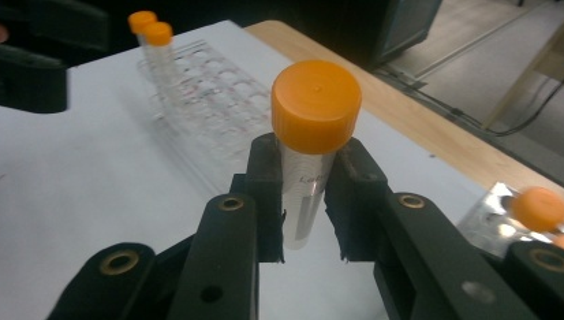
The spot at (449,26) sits two hundred twenty-two centimetres from the camera.
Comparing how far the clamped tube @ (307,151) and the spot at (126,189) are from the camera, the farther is the spot at (126,189).
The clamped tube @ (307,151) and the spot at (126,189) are twenty-six centimetres apart.
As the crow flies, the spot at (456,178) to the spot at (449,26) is two hundred forty-one centimetres.
